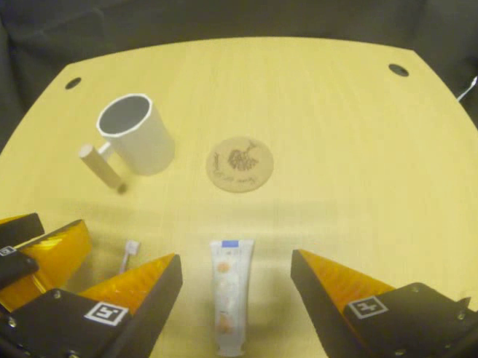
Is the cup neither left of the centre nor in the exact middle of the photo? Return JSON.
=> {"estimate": "no"}
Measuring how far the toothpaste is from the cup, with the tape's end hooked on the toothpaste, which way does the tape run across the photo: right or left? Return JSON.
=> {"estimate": "left"}
